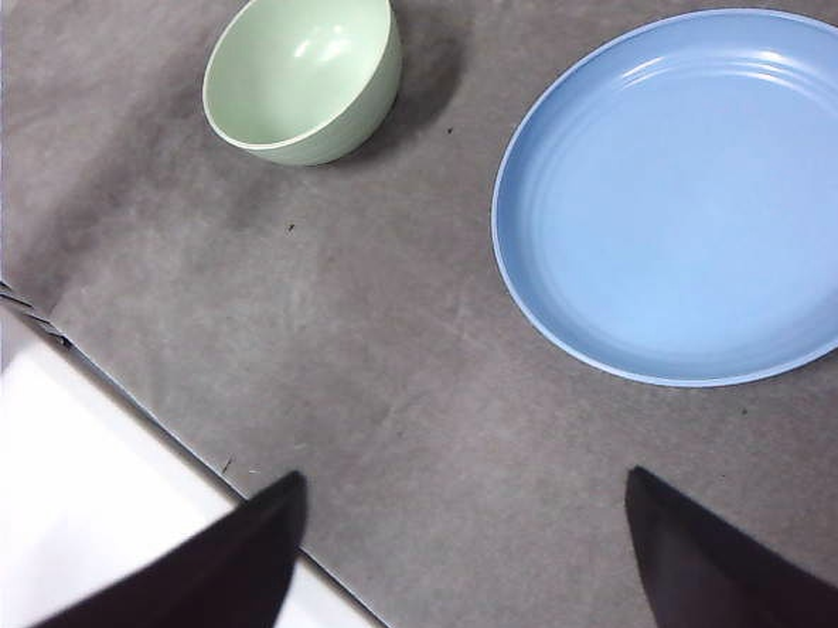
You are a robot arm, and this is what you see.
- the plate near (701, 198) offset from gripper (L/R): Right 12.1 centimeters.
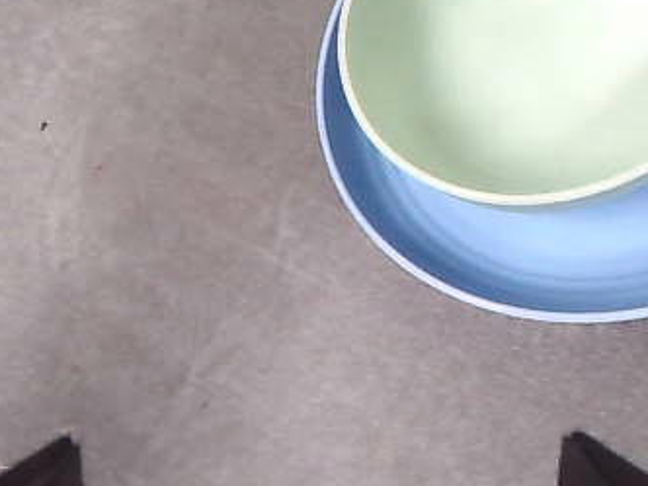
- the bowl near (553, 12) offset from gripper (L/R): Right 9.2 centimeters.
